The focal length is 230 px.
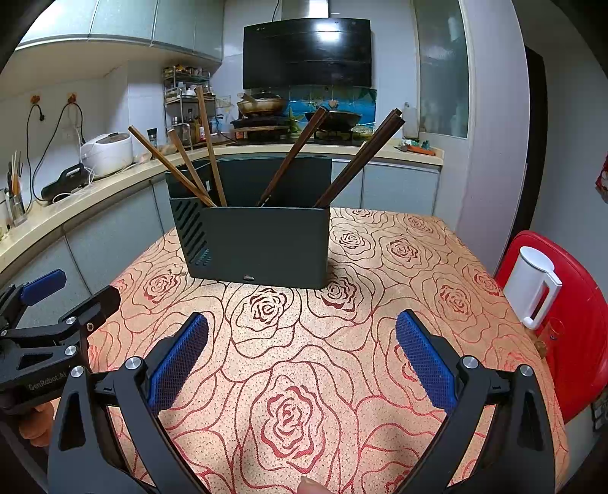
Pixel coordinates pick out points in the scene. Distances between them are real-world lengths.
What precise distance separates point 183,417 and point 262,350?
10.9cm

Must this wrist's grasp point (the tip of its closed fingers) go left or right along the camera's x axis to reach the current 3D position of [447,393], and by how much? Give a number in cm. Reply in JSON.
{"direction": "right", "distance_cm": 4.9}

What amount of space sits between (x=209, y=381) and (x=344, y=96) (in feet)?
5.379

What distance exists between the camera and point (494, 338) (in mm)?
205

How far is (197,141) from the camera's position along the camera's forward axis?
1278 millimetres

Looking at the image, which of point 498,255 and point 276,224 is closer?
point 276,224

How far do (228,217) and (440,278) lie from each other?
0.319 m

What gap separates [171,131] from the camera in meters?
0.194

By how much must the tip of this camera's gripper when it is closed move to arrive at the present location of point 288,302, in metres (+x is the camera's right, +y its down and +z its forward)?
(-0.018, 0.030, 0.159)

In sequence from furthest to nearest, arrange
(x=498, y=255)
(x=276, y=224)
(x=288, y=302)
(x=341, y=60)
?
1. (x=341, y=60)
2. (x=498, y=255)
3. (x=288, y=302)
4. (x=276, y=224)

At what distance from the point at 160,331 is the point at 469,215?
101.3 cm

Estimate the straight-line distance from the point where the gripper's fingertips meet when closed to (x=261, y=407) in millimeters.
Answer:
114

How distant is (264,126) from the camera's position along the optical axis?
44.20 inches

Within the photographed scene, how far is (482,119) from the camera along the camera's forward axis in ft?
1.832

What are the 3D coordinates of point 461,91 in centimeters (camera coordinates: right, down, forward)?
(64.8, -64.4, 61.5)

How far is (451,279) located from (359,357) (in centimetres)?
21.4

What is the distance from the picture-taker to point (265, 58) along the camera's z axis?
1.136 m

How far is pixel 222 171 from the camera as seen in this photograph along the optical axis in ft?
0.948

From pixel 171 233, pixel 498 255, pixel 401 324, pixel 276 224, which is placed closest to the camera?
pixel 401 324

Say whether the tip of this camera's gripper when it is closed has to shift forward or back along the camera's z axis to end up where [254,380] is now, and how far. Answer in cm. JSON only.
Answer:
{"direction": "forward", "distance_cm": 6.3}

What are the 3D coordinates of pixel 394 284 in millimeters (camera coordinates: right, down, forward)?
(132, 50, 313)

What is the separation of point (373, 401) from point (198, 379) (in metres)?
0.166

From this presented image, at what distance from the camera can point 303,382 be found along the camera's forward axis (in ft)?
0.629

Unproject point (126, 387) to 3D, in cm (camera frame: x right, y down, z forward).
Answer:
(-5.7, 4.5, 5.0)

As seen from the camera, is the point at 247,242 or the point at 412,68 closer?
the point at 247,242

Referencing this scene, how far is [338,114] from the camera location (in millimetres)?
1044

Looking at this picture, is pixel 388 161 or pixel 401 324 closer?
pixel 401 324
